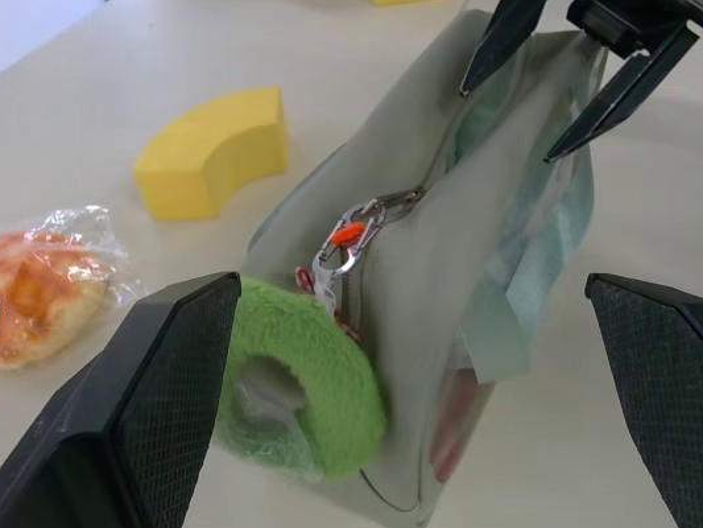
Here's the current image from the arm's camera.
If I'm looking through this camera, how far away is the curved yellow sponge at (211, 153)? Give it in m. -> 0.36 m
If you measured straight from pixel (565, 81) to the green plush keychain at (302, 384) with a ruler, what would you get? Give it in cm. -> 16 cm
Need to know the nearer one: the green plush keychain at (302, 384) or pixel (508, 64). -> The green plush keychain at (302, 384)
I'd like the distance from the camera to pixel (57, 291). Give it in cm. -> 32 cm
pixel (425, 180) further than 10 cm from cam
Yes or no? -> Yes
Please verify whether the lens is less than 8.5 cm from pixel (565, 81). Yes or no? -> No
